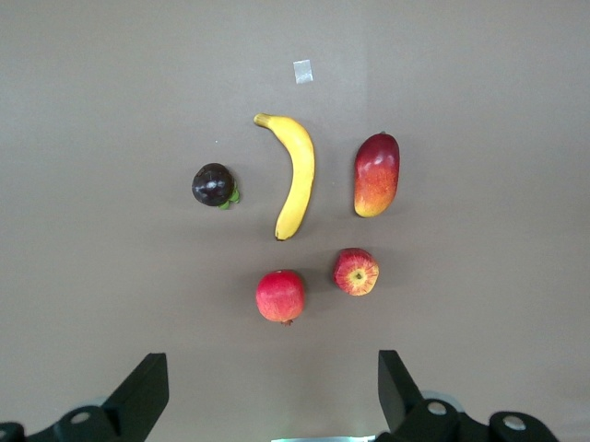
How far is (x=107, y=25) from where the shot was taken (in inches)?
19.65

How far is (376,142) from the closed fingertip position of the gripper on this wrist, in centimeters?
39.3

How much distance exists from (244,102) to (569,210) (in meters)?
0.530

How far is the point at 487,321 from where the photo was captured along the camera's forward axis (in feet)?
1.982

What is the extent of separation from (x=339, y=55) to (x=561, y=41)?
313 millimetres

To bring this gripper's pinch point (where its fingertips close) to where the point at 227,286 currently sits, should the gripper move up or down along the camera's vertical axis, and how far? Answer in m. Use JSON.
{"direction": "down", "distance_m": 0.040}

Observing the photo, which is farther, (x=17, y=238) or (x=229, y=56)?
(x=17, y=238)

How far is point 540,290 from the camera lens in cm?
58.9

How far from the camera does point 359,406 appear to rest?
25.45 inches

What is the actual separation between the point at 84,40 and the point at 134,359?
0.516 meters

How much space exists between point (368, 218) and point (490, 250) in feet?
0.680

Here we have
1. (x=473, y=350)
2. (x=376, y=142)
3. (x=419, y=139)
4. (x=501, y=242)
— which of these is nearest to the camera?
(x=376, y=142)

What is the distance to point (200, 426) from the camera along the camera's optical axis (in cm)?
66.2

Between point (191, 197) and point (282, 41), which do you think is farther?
point (191, 197)

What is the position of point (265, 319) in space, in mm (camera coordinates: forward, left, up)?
(606, 54, -161)

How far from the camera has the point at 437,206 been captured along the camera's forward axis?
1.829ft

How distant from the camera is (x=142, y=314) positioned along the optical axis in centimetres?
60.6

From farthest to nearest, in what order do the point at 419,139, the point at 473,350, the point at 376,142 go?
the point at 473,350 > the point at 419,139 > the point at 376,142

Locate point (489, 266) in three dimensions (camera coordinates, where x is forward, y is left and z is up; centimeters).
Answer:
(58.0, -31.4, -6.8)

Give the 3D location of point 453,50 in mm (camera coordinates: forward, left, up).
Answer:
(504, -221, 249)

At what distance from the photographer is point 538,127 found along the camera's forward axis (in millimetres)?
528

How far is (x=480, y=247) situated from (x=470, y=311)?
114 millimetres

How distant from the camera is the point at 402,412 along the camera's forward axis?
117mm

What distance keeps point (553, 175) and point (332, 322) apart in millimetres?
418

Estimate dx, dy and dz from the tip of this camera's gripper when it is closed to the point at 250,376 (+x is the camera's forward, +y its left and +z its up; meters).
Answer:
(0.469, 0.074, -0.207)

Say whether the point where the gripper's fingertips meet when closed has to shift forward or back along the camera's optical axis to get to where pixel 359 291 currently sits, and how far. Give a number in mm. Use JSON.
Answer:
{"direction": "forward", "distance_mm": 356}

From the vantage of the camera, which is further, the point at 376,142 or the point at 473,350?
the point at 473,350
